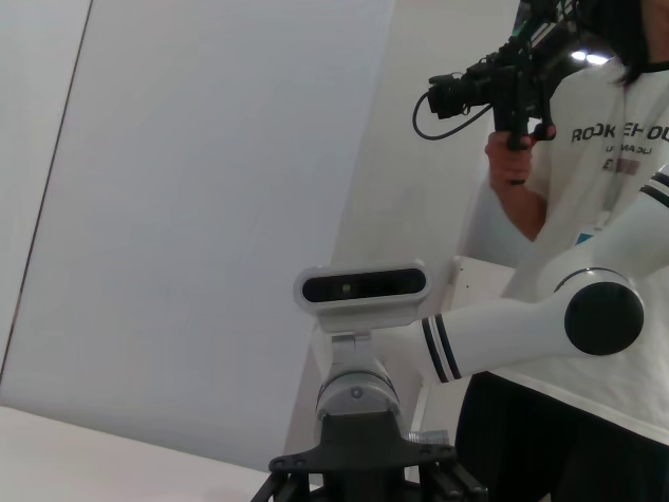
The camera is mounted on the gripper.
<question>camera to the spot at column 131, row 346 distance pls
Answer in inches. Round it. Spell it out.</question>
<answer>Thirty-four inches.</answer>
<question>camera to the spot at column 68, row 214 distance pls
Answer in inches. Round it. Spell it out.</question>
<answer>Thirty-three inches.</answer>
<question>camera to the spot at column 86, row 188 distance pls
Answer in inches. Round it. Spell it out.</question>
<answer>Thirty-three inches.</answer>
<question>camera to the spot at column 34, row 342 distance pls
Answer in inches. Round it. Spell it out.</question>
<answer>Thirty-three inches.</answer>
<question>camera to the spot at column 74, row 372 distance pls
Answer in inches. Round it. Spell it out.</question>
<answer>Thirty-three inches.</answer>
<question>camera to the spot at column 299, row 87 distance pls
Answer in inches. Round it. Spell it out.</question>
<answer>Thirty-four inches.</answer>
